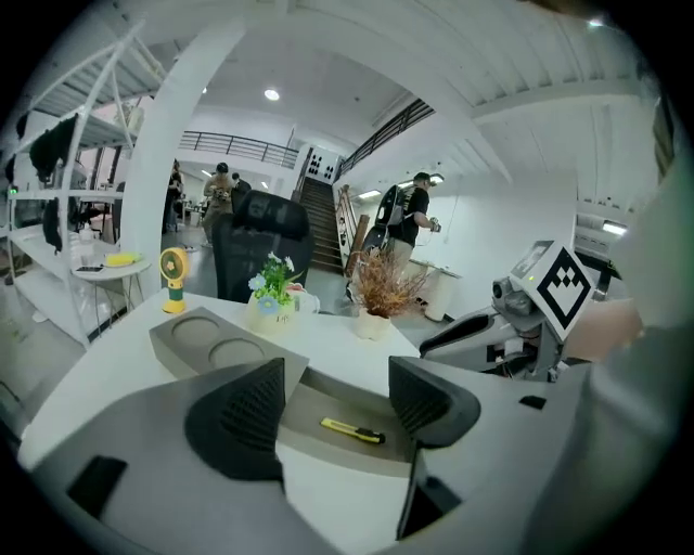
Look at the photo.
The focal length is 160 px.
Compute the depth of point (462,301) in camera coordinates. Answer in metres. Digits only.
2.246
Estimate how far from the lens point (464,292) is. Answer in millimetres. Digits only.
2238
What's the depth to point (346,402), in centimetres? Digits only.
23.9
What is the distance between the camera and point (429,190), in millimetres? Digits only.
3009
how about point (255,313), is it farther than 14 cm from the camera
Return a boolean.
true
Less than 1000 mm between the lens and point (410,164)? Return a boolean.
false
